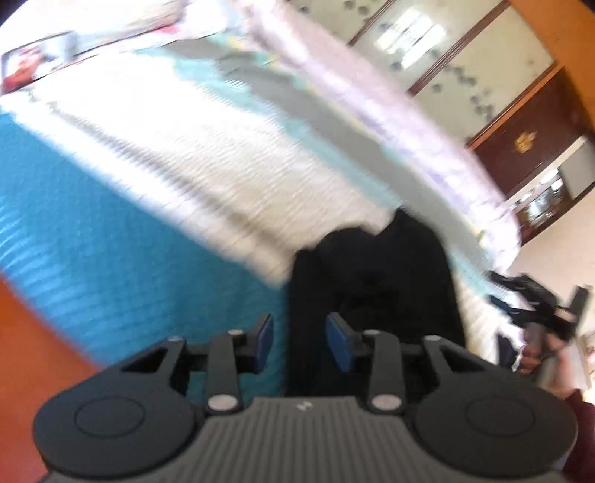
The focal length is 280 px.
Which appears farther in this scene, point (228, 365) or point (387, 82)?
point (387, 82)

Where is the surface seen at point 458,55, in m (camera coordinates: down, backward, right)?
(-1.659, -1.573, 1.278)

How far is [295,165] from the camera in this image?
1.390 ft

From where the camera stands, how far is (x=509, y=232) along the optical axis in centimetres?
116.7

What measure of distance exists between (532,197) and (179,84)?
3564 mm

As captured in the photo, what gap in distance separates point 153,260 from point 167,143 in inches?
6.40

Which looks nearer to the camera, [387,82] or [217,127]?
[217,127]

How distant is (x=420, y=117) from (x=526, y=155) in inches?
85.41

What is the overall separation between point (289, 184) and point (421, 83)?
223.1 centimetres

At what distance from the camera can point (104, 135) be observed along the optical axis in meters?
0.232

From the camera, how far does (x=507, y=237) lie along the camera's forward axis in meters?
1.176

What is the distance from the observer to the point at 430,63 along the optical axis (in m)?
1.704

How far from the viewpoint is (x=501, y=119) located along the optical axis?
1.788 meters

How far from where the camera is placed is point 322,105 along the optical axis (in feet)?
2.219

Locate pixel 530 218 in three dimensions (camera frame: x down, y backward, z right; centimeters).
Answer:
(-43.0, -233.4, 254.6)

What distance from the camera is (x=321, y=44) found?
0.929 m

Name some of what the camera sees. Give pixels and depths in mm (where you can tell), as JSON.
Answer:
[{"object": "black pants", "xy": [375, 282]}, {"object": "teal cover", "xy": [93, 223], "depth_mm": 188}]
